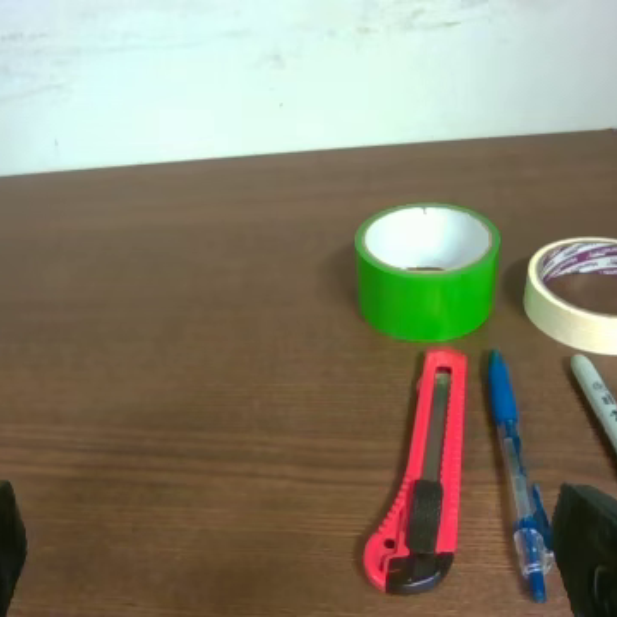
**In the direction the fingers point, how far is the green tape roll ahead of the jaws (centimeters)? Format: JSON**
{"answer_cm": 30.9}

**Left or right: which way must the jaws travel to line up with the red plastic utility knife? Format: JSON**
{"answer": "right"}

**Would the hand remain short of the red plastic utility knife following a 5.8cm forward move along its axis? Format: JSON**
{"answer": true}

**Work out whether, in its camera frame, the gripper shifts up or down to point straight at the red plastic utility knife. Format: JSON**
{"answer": "down"}

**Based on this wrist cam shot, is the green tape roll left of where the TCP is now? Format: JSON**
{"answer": false}

